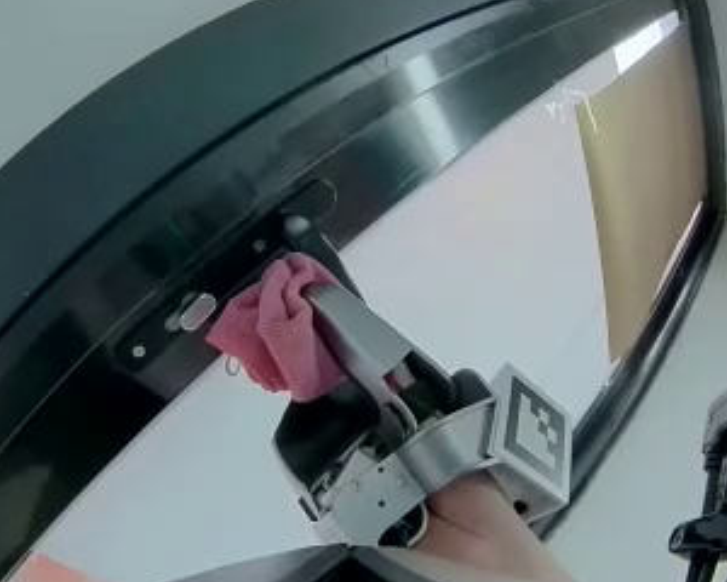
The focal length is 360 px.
Question: From the viewpoint of this shot, is the point at (x=272, y=323) under 10 inches away?
Answer: yes

Question: At what distance from the camera does the cloth near (x=275, y=328) appear in inches?
Answer: 8.5 inches

Question: Can you tell how far the point at (x=384, y=508) is from the camera in inches?
Answer: 6.7 inches

